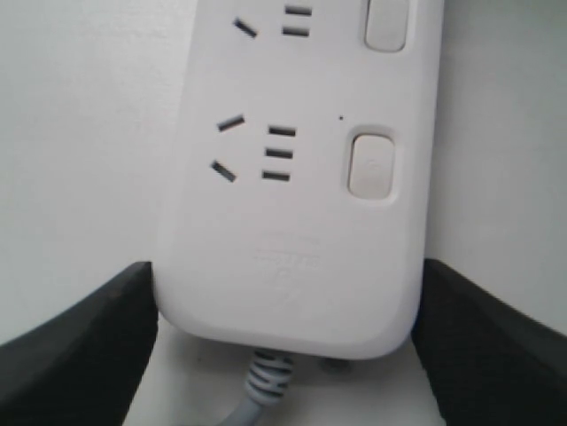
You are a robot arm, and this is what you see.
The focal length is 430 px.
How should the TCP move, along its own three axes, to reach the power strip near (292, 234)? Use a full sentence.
The power strip is 0.1 centimeters right, 2.5 centimeters up and 0.5 centimeters back.
